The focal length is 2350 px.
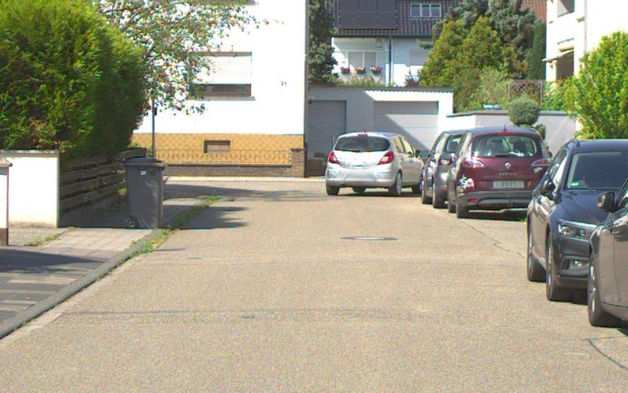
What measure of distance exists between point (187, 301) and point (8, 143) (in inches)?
579

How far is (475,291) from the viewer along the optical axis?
22.2 metres

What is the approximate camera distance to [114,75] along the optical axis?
34981 mm

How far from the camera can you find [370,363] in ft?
50.3

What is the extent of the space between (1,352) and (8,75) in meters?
18.8

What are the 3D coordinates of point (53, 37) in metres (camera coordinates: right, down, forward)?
(-3.85, -2.34, 34.69)

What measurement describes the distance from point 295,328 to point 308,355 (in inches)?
85.7

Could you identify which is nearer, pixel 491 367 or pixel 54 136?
pixel 491 367

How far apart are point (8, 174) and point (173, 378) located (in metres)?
14.8

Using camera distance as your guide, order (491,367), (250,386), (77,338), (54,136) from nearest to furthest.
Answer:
(250,386), (491,367), (77,338), (54,136)

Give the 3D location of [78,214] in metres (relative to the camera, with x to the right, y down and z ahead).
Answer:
(-3.52, 0.26, 35.09)

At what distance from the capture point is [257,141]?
6998cm

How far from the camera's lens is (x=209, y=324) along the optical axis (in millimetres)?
18519

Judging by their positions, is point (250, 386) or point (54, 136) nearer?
point (250, 386)

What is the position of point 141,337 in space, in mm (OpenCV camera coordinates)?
(-1277, 1029, 17376)

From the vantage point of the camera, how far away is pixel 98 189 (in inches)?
1541

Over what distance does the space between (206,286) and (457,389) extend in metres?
8.98

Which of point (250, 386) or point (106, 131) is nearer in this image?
point (250, 386)

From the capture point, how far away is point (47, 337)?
689 inches

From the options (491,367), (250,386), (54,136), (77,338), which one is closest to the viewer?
(250,386)

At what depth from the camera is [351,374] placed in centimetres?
1467

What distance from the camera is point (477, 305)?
66.7ft

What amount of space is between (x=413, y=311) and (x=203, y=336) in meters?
2.83
